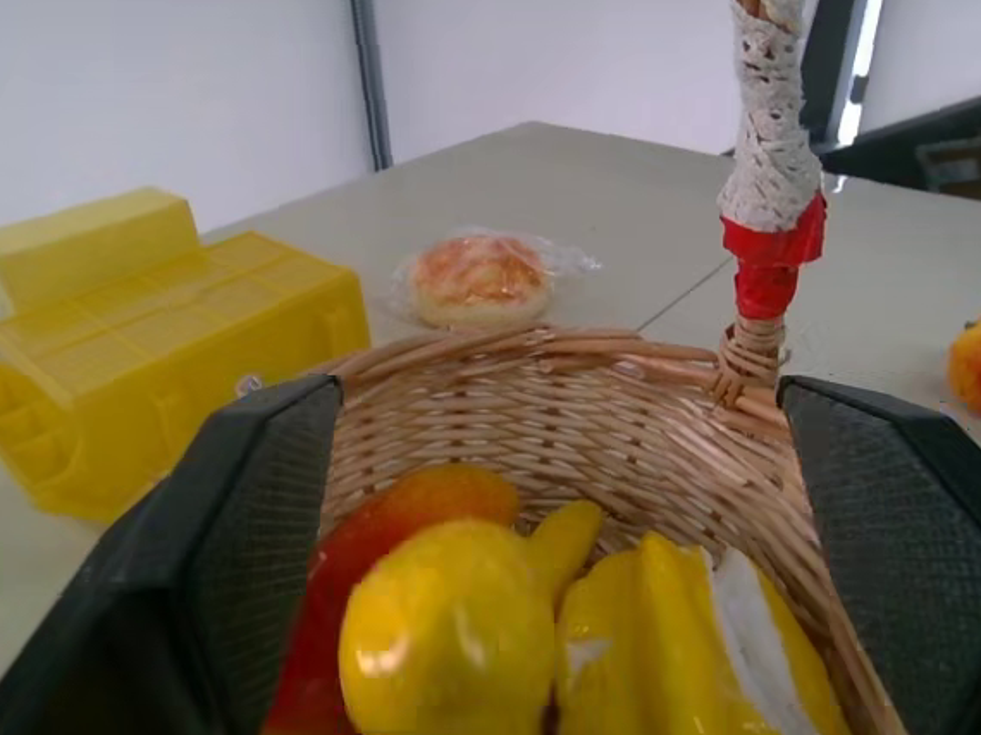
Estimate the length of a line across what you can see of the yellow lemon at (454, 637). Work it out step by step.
True size ≈ 5.4 cm
Opposite edges: (340, 631), (554, 643)
Size in the image = √((554 - 340)² + (643 - 631)²) = 214 px
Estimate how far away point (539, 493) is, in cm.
26.0
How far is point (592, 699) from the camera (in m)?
0.174
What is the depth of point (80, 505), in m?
0.276
